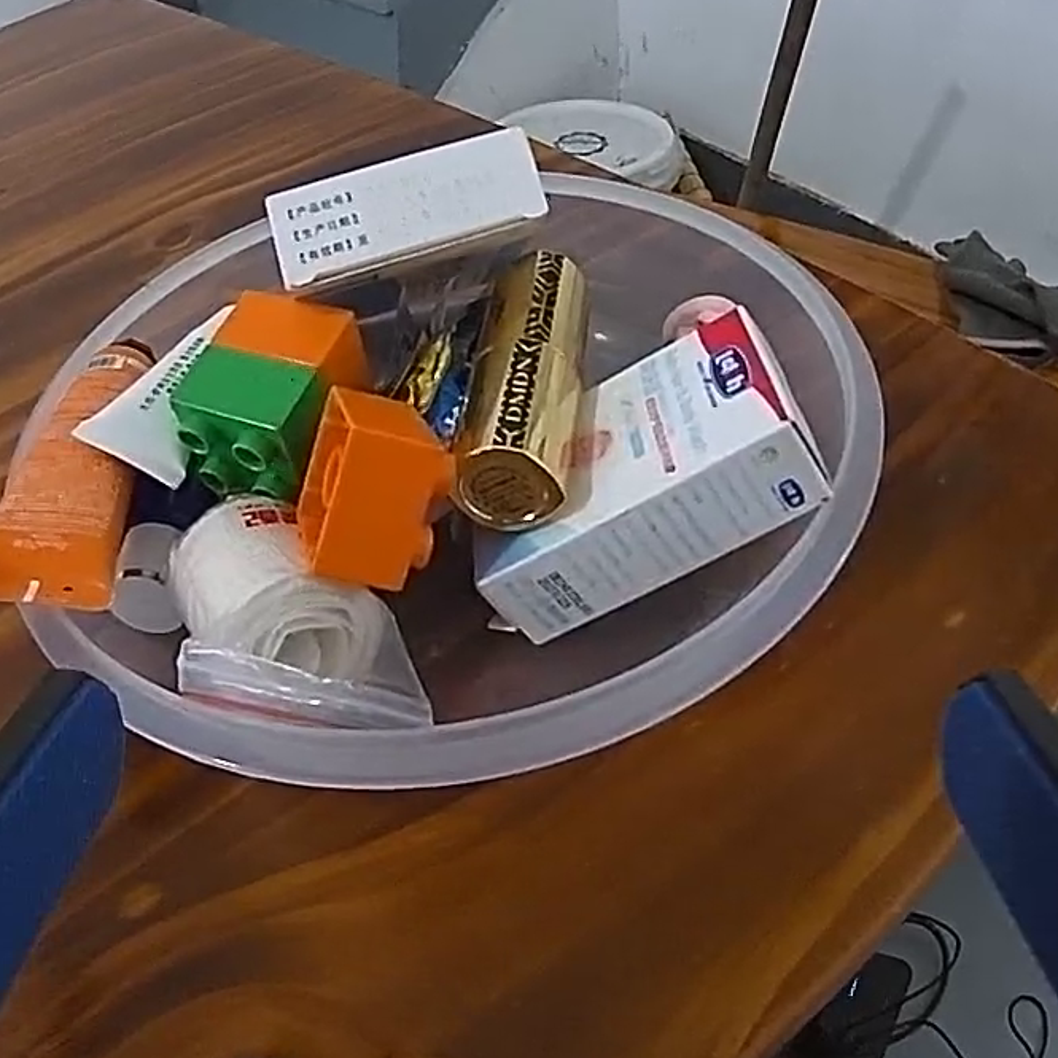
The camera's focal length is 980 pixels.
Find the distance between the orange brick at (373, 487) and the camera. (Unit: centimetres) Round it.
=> 18cm, roughly.
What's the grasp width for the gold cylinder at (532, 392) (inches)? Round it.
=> I'd say 1in.
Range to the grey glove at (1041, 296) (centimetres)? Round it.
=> Its depth is about 75cm.
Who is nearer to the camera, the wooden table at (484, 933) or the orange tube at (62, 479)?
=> The wooden table is the nearer one.
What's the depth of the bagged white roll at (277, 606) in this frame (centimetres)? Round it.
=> The camera is 19cm from the bagged white roll at (277, 606).
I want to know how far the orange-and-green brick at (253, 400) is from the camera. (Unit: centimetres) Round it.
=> That's 21cm.
